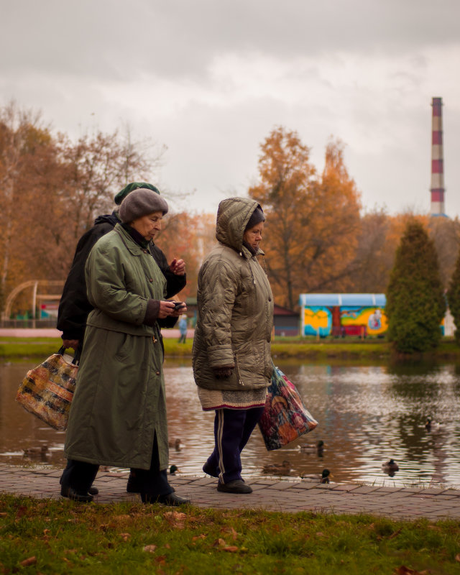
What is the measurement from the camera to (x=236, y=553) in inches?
166

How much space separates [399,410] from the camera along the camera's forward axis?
15.6 m

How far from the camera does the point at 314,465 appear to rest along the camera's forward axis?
379 inches

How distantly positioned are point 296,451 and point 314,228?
38.6 metres

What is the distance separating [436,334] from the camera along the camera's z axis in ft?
120

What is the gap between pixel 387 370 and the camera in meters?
27.6

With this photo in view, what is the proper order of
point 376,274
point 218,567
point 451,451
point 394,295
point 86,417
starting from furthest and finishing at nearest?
point 376,274 > point 394,295 > point 451,451 > point 86,417 > point 218,567

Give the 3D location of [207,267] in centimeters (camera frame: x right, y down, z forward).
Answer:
(-16, -14, 618)

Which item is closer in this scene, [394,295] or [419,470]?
[419,470]

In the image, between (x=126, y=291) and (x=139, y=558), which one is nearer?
(x=139, y=558)

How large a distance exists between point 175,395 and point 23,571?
47.3ft

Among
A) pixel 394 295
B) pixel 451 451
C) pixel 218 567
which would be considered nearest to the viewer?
pixel 218 567

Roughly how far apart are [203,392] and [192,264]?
200 ft

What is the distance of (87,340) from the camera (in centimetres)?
545

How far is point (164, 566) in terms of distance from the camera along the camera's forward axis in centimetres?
400

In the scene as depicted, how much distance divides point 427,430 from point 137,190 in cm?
826

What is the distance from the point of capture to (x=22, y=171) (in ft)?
152

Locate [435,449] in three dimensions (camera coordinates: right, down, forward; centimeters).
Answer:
(253, 200, 1088)

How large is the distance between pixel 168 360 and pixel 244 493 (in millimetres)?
25917

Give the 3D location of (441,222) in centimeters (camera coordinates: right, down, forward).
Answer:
(1565, -481, 6531)

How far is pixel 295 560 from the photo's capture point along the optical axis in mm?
4066

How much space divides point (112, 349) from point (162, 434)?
604 millimetres

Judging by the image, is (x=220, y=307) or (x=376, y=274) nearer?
(x=220, y=307)
